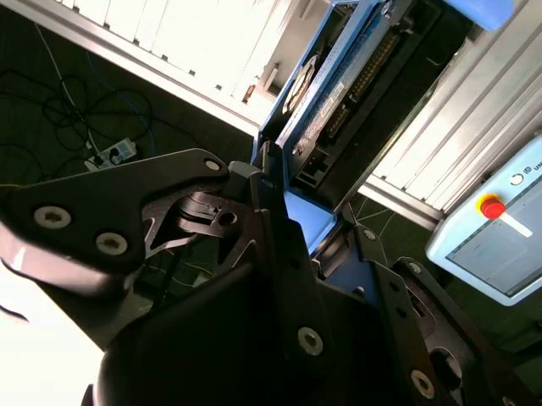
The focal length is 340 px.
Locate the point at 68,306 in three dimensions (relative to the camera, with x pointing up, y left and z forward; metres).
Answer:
(-0.020, 0.039, 0.064)

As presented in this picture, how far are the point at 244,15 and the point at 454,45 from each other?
0.36 metres

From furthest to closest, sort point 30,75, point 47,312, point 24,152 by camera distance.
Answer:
point 24,152
point 30,75
point 47,312

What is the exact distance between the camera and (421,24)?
11.2 cm

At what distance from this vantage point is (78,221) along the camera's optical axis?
0.228ft

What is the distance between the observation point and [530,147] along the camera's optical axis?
44.9 cm

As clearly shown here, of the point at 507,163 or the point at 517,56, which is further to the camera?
the point at 507,163

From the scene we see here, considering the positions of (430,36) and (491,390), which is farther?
(430,36)

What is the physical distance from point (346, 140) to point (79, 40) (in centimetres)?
44.9

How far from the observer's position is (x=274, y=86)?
441 mm

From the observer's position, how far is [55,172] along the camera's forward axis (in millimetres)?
1441

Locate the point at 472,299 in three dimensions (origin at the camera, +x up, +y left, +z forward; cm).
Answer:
(-51.5, -105.5, 173.1)

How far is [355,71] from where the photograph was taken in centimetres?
12.3

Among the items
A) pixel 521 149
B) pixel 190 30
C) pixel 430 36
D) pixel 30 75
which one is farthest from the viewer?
pixel 30 75

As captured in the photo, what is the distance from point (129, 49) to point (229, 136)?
928mm

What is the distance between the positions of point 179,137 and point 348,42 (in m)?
1.31

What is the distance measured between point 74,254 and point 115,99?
1424mm

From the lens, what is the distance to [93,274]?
0.06 m

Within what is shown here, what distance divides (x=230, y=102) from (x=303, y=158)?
1.179ft

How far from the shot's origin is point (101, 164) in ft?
4.67

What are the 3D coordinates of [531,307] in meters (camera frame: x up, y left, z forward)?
(-0.563, -1.383, 1.753)

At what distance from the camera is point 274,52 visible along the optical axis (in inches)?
16.82
